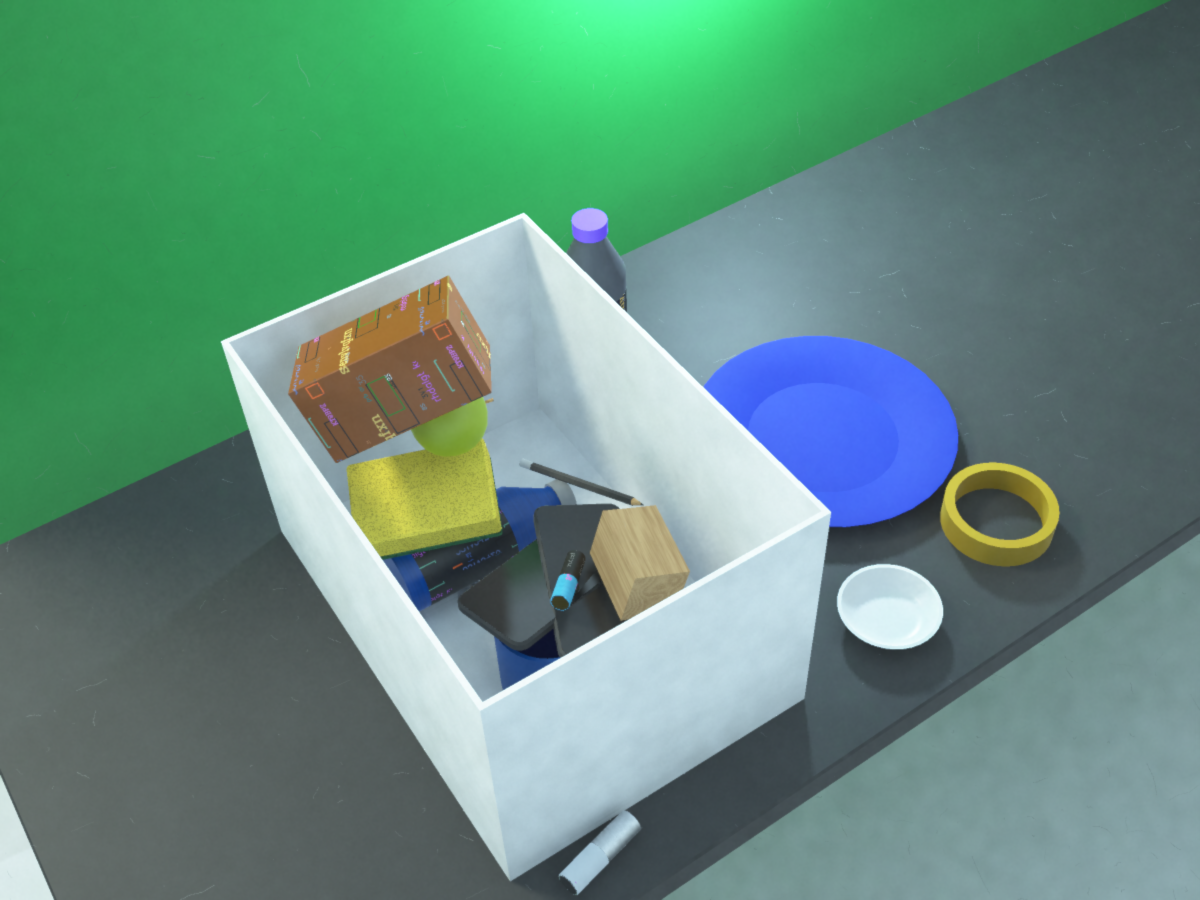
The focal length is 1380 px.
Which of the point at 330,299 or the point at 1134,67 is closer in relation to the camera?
the point at 330,299

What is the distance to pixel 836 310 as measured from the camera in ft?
4.395

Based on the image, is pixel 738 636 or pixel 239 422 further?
pixel 239 422

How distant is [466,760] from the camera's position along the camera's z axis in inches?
35.29

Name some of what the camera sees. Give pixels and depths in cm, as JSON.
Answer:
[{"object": "battery", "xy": [568, 580], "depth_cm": 98.0}]

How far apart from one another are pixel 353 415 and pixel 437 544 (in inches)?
5.51

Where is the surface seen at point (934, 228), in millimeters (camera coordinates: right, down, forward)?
(345, -228, 1420)

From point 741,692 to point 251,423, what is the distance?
422 mm

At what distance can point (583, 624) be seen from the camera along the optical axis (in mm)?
983

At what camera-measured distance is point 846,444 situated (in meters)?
1.215

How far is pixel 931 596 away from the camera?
1.089 meters

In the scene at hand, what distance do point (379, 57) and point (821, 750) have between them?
2.359ft

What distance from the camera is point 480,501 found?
3.438 ft

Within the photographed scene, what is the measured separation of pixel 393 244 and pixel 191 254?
21.3 centimetres

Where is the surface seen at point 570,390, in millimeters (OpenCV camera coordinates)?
(-25, -51, 1173)

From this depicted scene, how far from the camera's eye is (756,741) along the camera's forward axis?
1022mm

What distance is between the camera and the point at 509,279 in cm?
113.4

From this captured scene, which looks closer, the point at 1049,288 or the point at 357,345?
the point at 357,345
